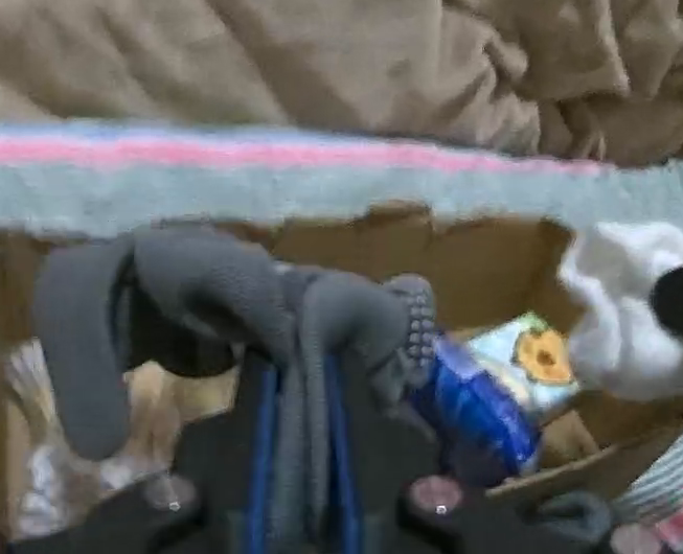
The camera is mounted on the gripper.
Q: how far apart the white cloth near (616, 321) and the spot at pixel (452, 329)
Tell me briefly.
A: Straight line: 14.5 cm.
Q: What is the distance between the camera and the spot at pixel (598, 36)? Tell me briefly.
A: About 40.9 cm.
Q: Which of the blue packet and the spot at pixel (150, 147) is at the front, depth-wise? Tell me briefly.
A: Looks like the blue packet.
Q: Find the distance between the spot at pixel (332, 438) and the camera. Tell me briefly.
A: Somewhere near 10.0 cm.
